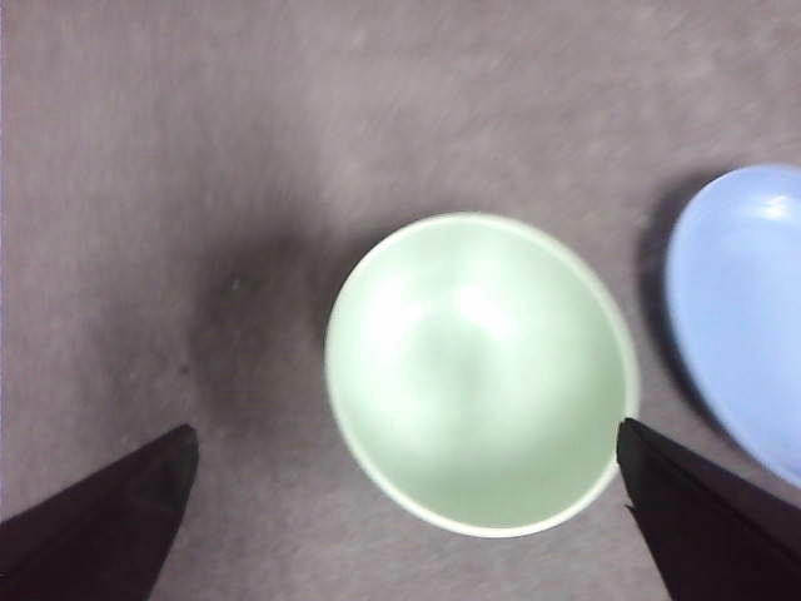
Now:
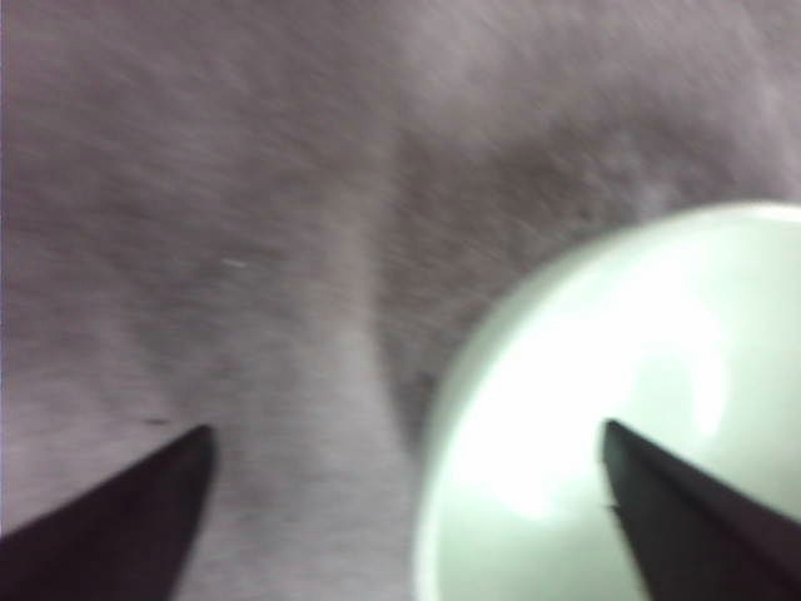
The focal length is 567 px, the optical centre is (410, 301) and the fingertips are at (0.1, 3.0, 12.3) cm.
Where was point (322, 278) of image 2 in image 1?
[283, 294]
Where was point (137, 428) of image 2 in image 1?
[173, 373]
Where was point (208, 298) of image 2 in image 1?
[217, 302]
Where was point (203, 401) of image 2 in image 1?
[212, 357]
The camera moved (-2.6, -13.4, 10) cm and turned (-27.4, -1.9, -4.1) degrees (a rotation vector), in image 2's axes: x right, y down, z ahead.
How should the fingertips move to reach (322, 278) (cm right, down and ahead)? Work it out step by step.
In image 1: (283, 294)
Lens distortion: small
Corrected for the turn = (283, 294) rotated by (27.4, 1.9, 4.1) degrees = (299, -11)
Shift in y = -11 - 278 = -289 px
Pixels from centre = -11 - 301 = -312 px
Depth = (focal length · move down - pixels from centre · move ahead) / shift = (567 · (-13.4) - (-312) · 10) / (-289) = (-7597.8 - (-3120)) / (-289) = -4477.8 / (-289) = 15.5 cm
Right of the camera = (x - centre x) · depth / focal length = (322 - 410) · 15.5 / 567 = -2.4 cm
Down from the camera = (y - centre y) · depth / focal length = (278 - 301) · 15.5 / 567 = -0.6 cm
From the fingertips = (right, down, depth) - fingertips = (-2.4, -0.6, 15.5) - (0.1, 3.0, 12.3) = (-2.5, -3.6, 3.2) cm
Between the fingers? no
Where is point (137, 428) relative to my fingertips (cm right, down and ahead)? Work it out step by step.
In image 1: (173, 373)
Lens distortion: small
Corrected for the turn = (173, 373) rotated by (27.4, 1.9, 4.1) degrees = (186, 76)
Shift in y = 76 - 428 = -352 px
Pixels from centre = 76 - 301 = -225 px
Depth = (focal length · move down - pixels from centre · move ahead) / shift = (567 · (-13.4) - (-225) · 10) / (-352) = (-7597.8 - (-2250)) / (-352) = -5347.8 / (-352) = 15.2 cm
Right of the camera = (x - centre x) · depth / focal length = (137 - 410) · 15.2 / 567 = -7.3 cm
Down from the camera = (y - centre y) · depth / focal length = (428 - 301) · 15.2 / 567 = 3.4 cm
From the fingertips = (right, down, depth) - fingertips = (-7.3, 3.4, 15.2) - (0.1, 3.0, 12.3) = (-7.4, 0.4, 2.9) cm
Between the fingers? no
